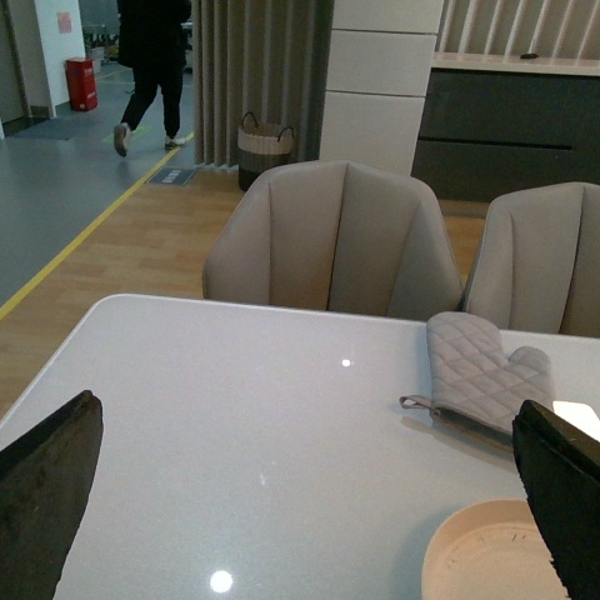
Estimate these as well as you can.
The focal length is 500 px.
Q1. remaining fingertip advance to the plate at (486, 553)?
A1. 19.7 centimetres.

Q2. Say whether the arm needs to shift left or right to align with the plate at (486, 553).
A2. Right.

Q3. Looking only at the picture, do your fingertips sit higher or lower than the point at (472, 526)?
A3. Higher.

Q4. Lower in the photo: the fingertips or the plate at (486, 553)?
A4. The plate at (486, 553).

